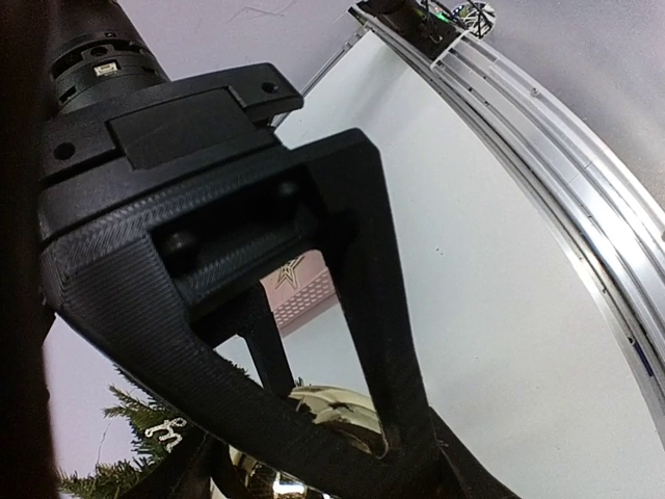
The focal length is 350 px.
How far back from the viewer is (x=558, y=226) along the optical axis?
13.78 inches

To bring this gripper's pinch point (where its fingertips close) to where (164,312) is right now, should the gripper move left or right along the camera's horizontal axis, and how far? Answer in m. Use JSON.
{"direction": "left", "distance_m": 0.020}

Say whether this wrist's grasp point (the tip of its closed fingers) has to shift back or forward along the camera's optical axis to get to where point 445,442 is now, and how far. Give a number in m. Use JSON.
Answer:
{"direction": "back", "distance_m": 0.022}

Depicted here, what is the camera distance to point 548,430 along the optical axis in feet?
0.994

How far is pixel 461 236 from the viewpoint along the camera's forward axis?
0.436 meters

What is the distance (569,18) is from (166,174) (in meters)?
0.570

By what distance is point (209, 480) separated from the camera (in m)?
0.075

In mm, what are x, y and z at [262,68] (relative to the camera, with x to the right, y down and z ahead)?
(-15, -42, 77)

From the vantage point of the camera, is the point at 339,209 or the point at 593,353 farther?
the point at 593,353

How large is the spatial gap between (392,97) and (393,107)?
0.073 ft

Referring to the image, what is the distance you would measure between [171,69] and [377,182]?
738mm

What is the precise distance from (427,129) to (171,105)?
503 mm

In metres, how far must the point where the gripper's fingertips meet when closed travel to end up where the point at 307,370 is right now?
0.510

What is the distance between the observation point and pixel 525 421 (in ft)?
1.066

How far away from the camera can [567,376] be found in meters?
0.306

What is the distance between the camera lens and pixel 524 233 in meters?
0.379

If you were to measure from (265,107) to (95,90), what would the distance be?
0.054 metres

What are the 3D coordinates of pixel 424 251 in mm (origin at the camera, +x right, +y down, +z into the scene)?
(139, 10, 471)

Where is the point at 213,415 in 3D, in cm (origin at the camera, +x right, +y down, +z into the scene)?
(-1.5, 2.4, 4.4)

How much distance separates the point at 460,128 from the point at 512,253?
0.196 metres

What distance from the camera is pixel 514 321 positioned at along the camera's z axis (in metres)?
0.365

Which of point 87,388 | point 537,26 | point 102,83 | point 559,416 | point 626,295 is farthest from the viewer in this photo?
point 87,388

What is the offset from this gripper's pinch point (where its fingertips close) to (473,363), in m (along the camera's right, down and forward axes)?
(0.184, 0.093, 0.296)

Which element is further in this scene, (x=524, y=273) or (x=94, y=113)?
(x=524, y=273)

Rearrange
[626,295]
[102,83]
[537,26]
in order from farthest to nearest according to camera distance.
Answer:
[537,26] > [626,295] > [102,83]

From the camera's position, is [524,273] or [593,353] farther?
[524,273]

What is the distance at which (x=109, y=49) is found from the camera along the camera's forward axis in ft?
0.292
